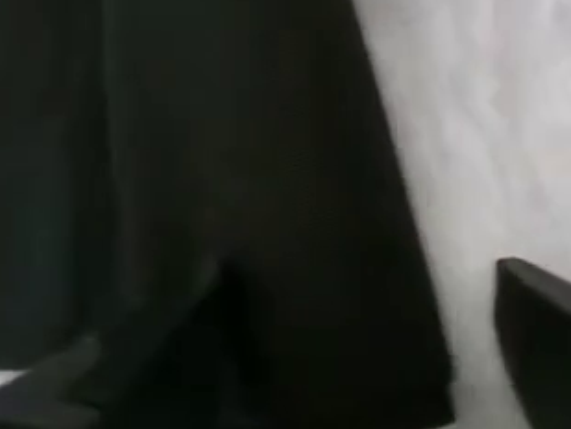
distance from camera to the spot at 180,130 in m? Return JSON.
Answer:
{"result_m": 0.136}
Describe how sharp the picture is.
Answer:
Blurry and soft, with little fine detail.
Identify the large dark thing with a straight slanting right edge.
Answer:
It looks like a piece of black fabric, possibly a garment or cloth.
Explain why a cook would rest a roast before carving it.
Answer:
Resting lets the juices redistribute, so less runs out when the meat is cut.
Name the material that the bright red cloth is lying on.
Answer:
The cloth is black, not red; it's on a whitish surface.
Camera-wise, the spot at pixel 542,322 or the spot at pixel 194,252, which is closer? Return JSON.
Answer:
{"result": "spot at pixel 542,322"}
